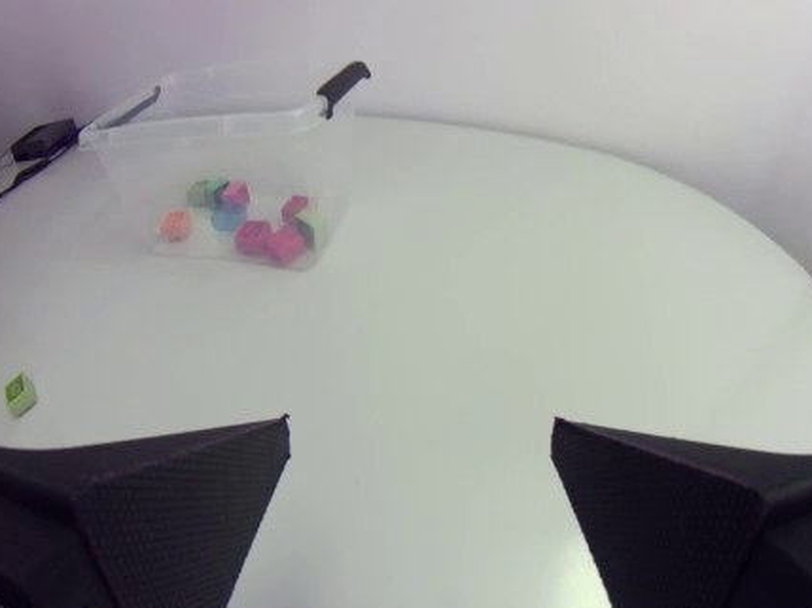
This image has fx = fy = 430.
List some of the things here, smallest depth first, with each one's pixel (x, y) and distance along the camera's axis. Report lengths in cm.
- clear plastic bin: [235, 161]; 32.8 cm
- red cube: [235, 194]; 36.0 cm
- green cube: [197, 196]; 36.6 cm
- blue cube: [226, 220]; 39.0 cm
- green cube: [309, 224]; 39.2 cm
- red cube: [252, 237]; 40.5 cm
- red cube: [286, 245]; 40.7 cm

